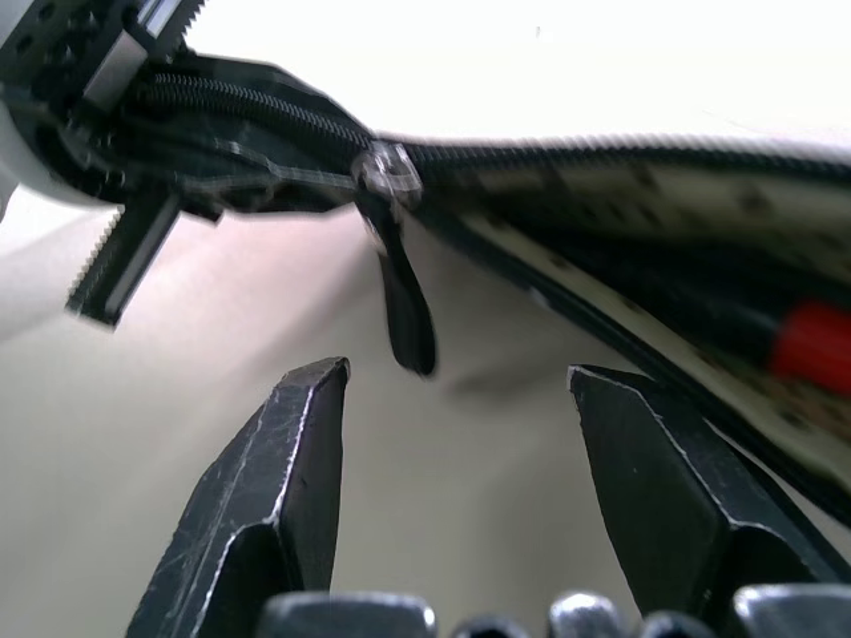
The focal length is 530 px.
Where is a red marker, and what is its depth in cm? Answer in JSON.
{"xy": [811, 348], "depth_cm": 8.4}
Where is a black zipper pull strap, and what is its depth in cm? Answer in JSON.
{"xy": [406, 307], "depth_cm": 12.6}
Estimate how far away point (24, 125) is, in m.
0.13
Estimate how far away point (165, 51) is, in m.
0.14
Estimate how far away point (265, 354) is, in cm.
18.9
